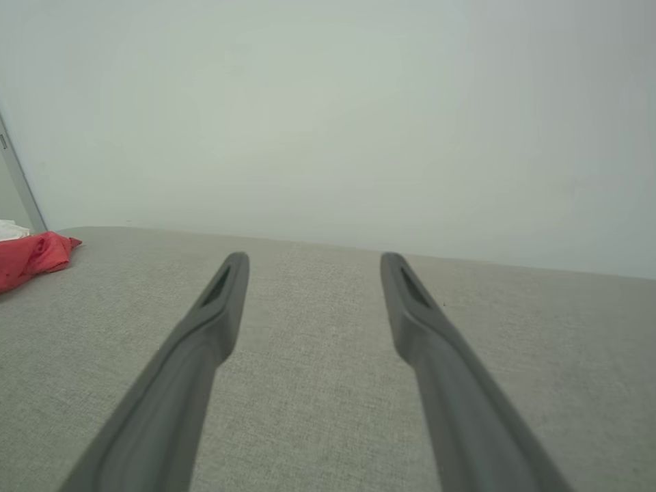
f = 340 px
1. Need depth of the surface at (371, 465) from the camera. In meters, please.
0.201 m
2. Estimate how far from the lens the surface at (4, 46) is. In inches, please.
27.4 in
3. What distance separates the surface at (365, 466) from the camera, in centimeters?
20.1 cm
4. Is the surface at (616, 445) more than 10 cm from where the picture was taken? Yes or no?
yes
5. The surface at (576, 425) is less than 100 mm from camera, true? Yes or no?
no
